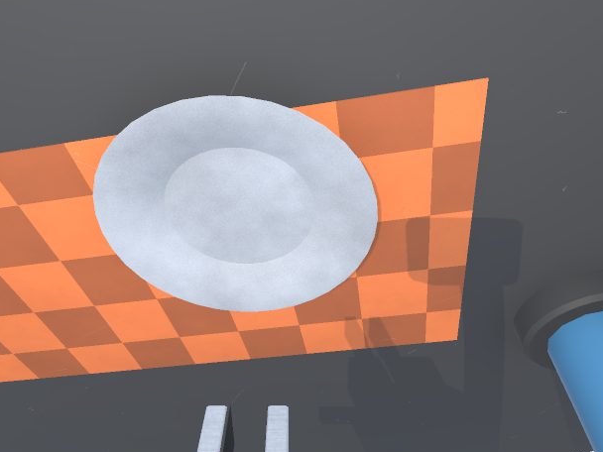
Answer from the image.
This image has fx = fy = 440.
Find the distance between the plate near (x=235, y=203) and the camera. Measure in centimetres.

24.1

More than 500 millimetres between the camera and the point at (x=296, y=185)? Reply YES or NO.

NO.

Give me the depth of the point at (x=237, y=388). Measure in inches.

15.0

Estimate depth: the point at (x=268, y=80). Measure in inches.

7.9

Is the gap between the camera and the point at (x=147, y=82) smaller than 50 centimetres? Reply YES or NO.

YES.

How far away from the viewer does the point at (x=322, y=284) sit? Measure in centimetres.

26.9

